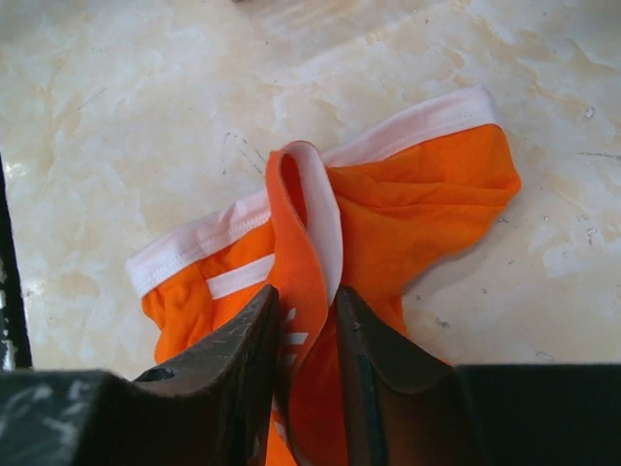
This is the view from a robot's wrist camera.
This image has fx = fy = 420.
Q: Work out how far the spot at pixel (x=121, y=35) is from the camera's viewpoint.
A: approx. 250 millimetres
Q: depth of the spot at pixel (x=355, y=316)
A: approx. 111 millimetres
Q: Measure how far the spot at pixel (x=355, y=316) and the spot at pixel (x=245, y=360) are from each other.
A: approx. 37 millimetres
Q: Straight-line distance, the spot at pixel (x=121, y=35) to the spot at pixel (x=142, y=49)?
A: approx. 18 millimetres
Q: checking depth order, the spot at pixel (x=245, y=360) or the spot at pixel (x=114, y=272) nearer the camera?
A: the spot at pixel (x=245, y=360)
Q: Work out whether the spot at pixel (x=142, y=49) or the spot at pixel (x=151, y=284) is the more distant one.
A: the spot at pixel (x=142, y=49)
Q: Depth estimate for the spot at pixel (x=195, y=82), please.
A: approx. 233 millimetres
